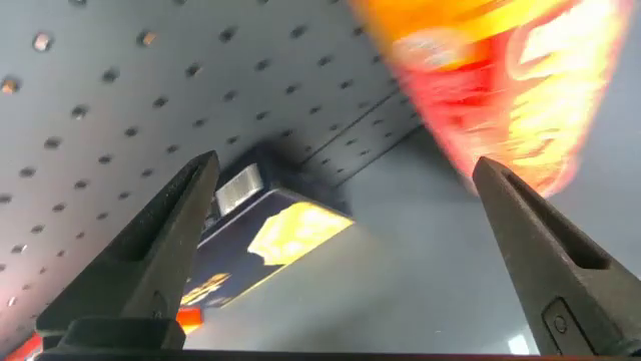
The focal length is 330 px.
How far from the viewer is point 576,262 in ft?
0.263

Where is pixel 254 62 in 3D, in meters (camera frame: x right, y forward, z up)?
(-0.032, 0.163, 0.060)

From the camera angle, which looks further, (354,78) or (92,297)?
(354,78)

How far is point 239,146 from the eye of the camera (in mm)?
208

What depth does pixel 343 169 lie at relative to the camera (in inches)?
10.62

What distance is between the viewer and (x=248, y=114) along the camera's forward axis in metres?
0.189

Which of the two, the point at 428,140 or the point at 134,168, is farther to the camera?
the point at 428,140

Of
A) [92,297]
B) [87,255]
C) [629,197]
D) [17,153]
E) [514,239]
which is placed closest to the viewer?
[92,297]

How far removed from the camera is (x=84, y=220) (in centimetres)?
21.3

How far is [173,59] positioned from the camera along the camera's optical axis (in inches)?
5.81

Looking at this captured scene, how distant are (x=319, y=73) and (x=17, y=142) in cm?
15.3

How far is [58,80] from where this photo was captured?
0.452ft

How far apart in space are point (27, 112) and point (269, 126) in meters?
0.116

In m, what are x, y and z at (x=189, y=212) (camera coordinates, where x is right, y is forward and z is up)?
(-0.040, 0.100, -0.009)

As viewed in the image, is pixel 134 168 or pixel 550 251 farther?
pixel 134 168

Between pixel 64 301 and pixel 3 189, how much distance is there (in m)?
0.157

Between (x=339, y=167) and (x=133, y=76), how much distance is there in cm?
15.9

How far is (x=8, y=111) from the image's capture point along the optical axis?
141 mm

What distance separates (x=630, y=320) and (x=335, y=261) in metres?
0.212

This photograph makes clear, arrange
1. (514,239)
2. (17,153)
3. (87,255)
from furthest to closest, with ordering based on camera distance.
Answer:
(87,255) → (17,153) → (514,239)

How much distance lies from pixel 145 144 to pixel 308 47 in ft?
0.344

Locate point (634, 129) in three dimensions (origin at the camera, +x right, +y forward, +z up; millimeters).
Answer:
(187, 192, 31)

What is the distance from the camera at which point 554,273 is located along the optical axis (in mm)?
80
